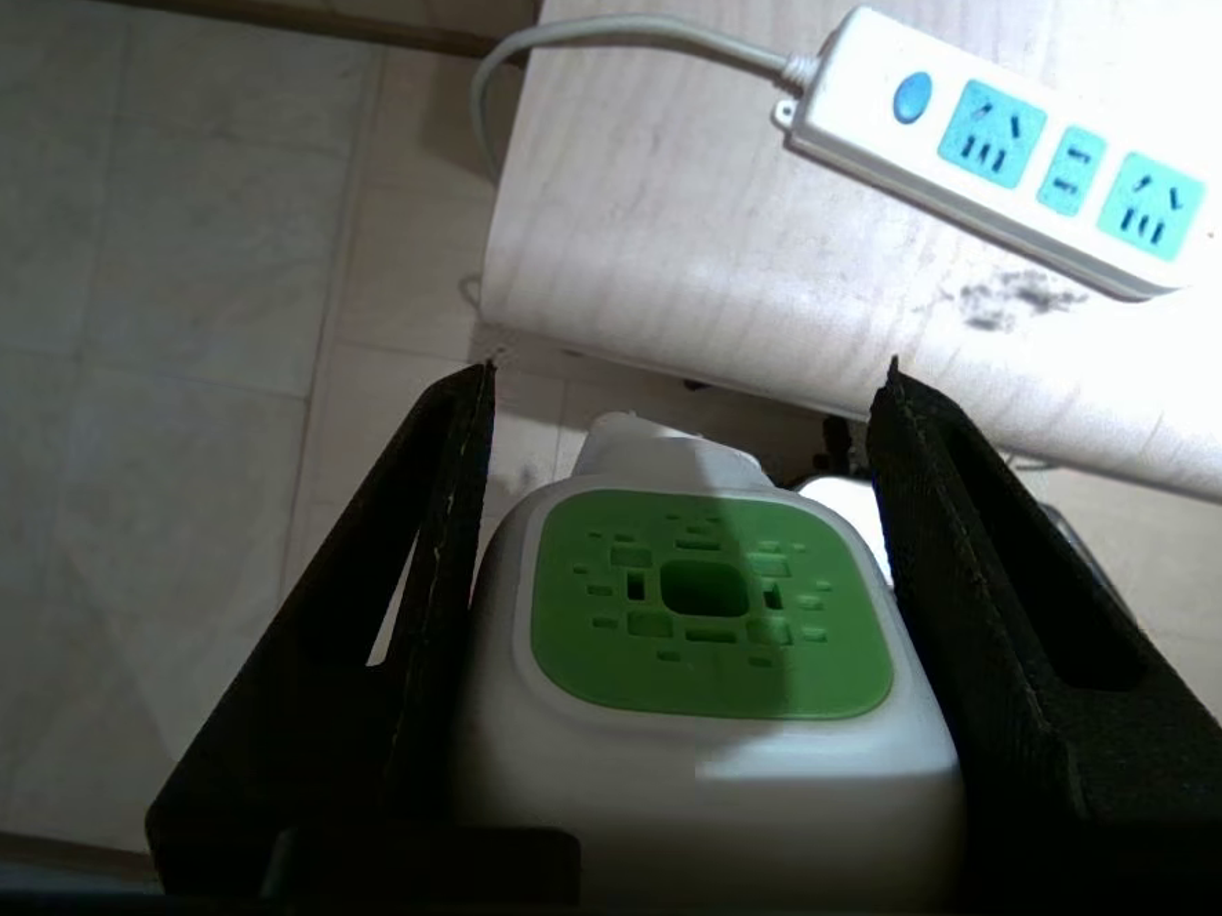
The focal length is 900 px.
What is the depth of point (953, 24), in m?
0.373
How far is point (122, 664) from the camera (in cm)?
114.2
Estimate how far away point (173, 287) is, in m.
1.096
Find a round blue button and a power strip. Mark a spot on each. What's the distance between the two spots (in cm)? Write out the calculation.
Round blue button: at (916, 86), depth: about 34.2 cm
Power strip: at (1002, 155), depth: about 34.4 cm
Offset across the image: about 4.2 cm
Depth offset = 34.4 - 34.2 = 0.2 cm
Straight-line distance = sqrt(offset across the image^2 + depth offset^2) = sqrt(4.2^2 + 0.2^2) = 4.2 cm
